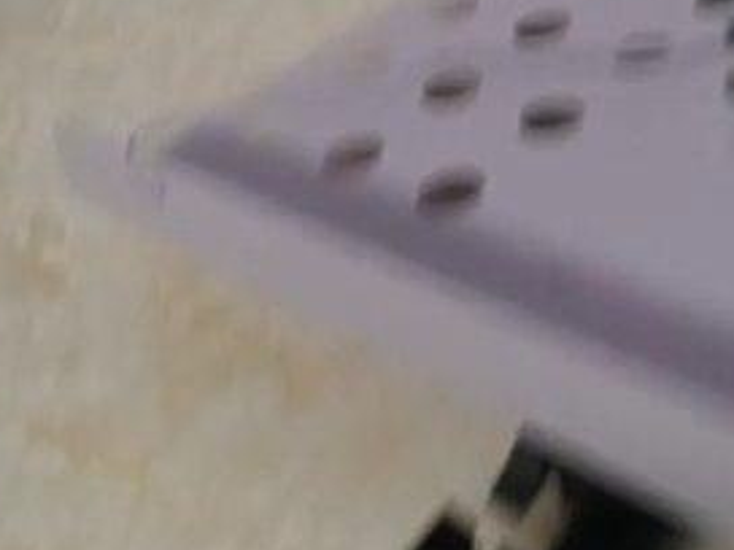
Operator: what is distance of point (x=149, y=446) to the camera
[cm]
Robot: Roughly 42.3 cm.
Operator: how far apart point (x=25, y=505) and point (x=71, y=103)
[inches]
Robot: Roughly 8.0 in.
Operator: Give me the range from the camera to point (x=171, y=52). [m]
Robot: Roughly 0.566 m.
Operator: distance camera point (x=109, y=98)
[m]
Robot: Roughly 0.558 m.
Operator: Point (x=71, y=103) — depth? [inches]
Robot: Roughly 22.3 in.
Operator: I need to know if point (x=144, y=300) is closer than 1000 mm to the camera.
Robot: Yes.
